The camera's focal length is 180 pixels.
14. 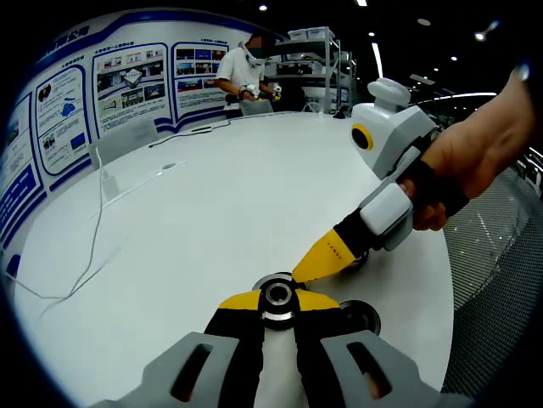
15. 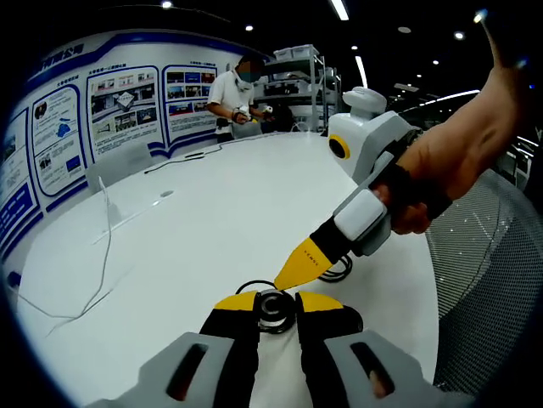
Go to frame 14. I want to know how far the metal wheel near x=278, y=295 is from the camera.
122 millimeters
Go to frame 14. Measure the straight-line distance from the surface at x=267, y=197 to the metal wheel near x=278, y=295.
168 millimeters
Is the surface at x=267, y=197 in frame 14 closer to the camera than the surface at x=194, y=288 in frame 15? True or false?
false
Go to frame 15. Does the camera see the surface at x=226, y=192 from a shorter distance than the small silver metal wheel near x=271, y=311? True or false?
false
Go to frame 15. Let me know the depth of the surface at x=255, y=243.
251 millimeters
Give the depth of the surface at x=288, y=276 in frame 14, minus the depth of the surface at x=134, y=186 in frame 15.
-417 millimeters
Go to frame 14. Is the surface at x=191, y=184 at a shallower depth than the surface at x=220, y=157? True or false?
true
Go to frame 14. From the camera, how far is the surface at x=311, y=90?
2477 millimeters
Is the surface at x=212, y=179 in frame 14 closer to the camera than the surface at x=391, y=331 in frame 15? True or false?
false
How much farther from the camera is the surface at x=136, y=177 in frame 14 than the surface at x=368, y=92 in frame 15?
250 millimeters
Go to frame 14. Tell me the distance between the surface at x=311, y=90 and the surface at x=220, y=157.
2837 millimeters
